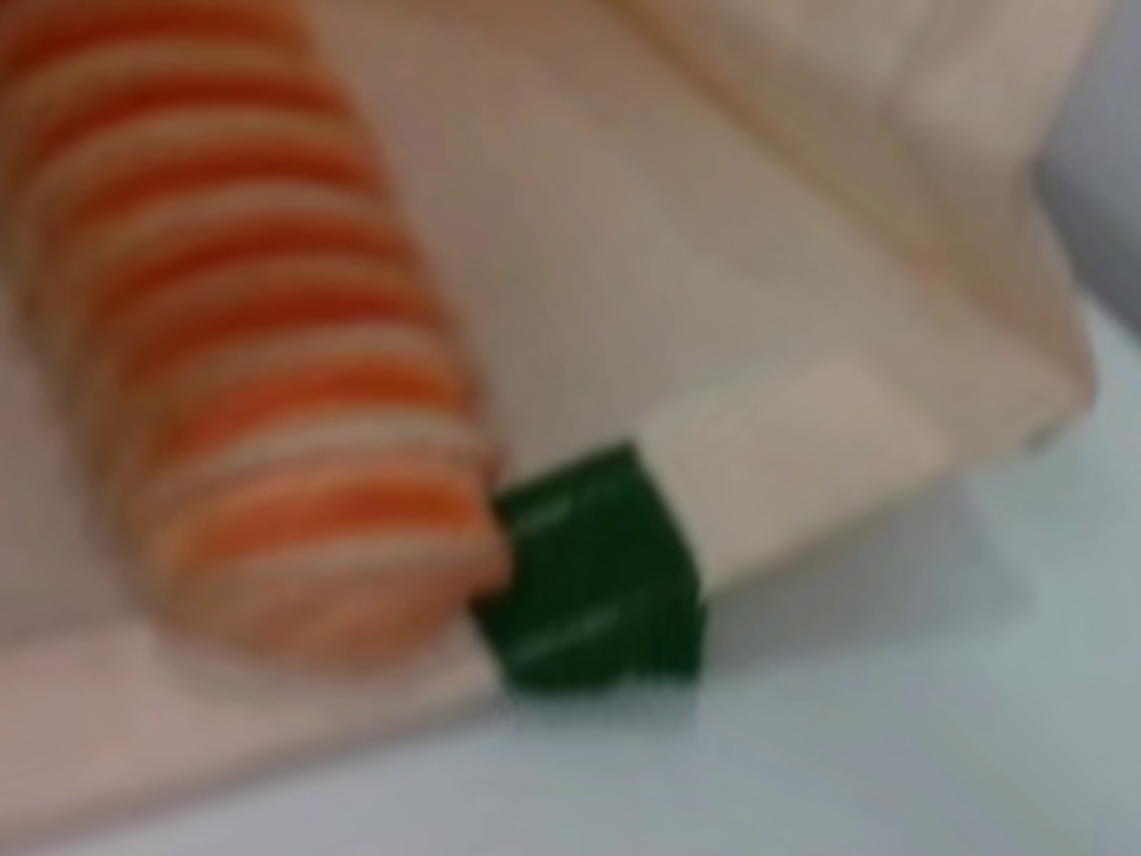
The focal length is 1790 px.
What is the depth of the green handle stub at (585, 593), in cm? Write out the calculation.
True size ≈ 3.9 cm
Edges: (565, 469), (602, 692)
Apparent size = √((602 − 565)² + (692 − 469)²) = 226 px
Depth = focal length × true size / apparent size = 1790 × 3.9 / 226 = 30.9 cm
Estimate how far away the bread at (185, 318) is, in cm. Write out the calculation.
True size ≈ 6.6 cm
Edges: (47, 379), (406, 222)
Apparent size = √((406 − 47)² + (379 − 222)²) = 392 px
Depth = focal length × true size / apparent size = 1790 × 6.6 / 392 = 30.1 cm
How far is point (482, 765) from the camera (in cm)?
28.8
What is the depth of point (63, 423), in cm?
30.4
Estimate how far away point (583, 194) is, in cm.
36.9
